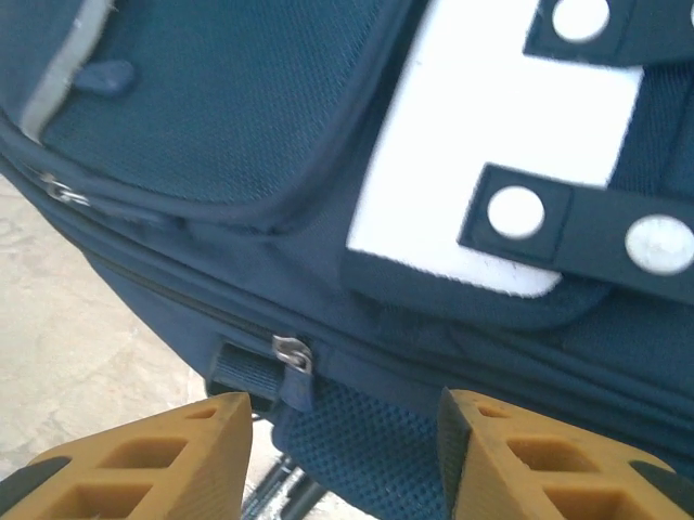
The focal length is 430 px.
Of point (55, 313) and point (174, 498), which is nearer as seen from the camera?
point (174, 498)

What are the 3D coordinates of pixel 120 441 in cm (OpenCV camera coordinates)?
(-3.8, 3.0, 7.0)

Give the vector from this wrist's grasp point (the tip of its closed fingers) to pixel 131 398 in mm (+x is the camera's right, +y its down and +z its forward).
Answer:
(-129, 47, 154)

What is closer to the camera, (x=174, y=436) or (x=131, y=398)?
(x=174, y=436)

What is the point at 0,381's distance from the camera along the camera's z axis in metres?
0.280

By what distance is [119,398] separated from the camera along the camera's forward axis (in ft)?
0.821

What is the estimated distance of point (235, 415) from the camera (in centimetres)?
8.1

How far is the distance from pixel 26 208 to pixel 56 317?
0.084 meters

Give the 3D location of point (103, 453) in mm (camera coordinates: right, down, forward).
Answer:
(-38, 31, 66)

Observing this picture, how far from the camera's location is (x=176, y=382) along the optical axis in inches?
9.45

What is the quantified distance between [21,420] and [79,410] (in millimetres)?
49

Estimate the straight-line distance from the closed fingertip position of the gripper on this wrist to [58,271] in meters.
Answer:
0.268

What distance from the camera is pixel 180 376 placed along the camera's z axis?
9.43 inches

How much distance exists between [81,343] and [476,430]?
0.890ft

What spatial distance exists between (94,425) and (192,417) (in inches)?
8.90

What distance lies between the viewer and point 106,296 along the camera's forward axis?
0.862ft

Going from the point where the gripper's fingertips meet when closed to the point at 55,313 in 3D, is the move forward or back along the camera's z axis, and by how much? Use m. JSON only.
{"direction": "forward", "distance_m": 0.180}

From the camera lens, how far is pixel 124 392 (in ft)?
0.820

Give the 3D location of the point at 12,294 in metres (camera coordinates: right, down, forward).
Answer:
(-0.231, 0.024, 0.287)

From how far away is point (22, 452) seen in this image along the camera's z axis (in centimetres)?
26.6

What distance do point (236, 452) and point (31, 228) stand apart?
0.956 ft

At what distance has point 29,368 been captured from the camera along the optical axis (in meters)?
0.274

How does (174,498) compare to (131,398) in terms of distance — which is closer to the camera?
(174,498)

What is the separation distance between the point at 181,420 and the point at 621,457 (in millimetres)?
74

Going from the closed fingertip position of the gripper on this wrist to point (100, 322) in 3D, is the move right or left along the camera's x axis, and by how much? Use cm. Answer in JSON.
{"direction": "left", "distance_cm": 15.6}
